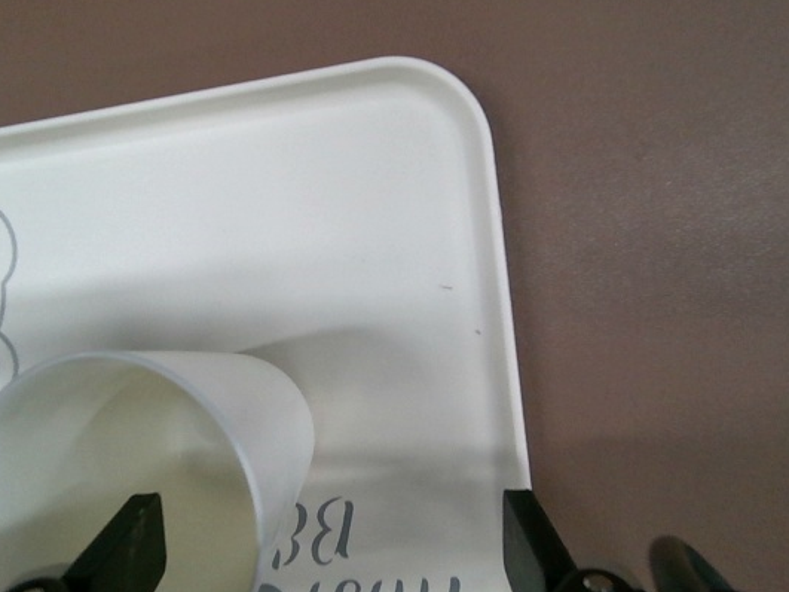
How far is the cup at [34, 470] displaced sideways from the gripper fingers? Tell me briefly. Answer: 0.084m left or so.
Tell me the distance from the viewpoint to the cup at [34, 470]. Tell me briefly. Answer: Looks like 0.160m.
how do i move the hand so it points straight at the tray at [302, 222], left/right and up/down
Tell me briefly. Answer: Slide 0.013m left and 0.079m up.
How far ahead, along the approach direction, is the tray from the gripper fingers? Tell me briefly. Answer: Around 0.052m to go.
